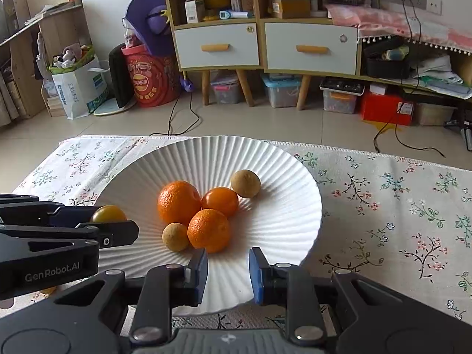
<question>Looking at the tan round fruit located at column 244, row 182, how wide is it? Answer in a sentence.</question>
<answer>A grasp on the tan round fruit located at column 244, row 182 requires a jaw opening of about 0.029 meters.</answer>
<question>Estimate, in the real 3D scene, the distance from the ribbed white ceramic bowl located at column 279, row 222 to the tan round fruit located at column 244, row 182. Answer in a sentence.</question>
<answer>Between the ribbed white ceramic bowl located at column 279, row 222 and the tan round fruit located at column 244, row 182, the distance is 0.051 meters.</answer>
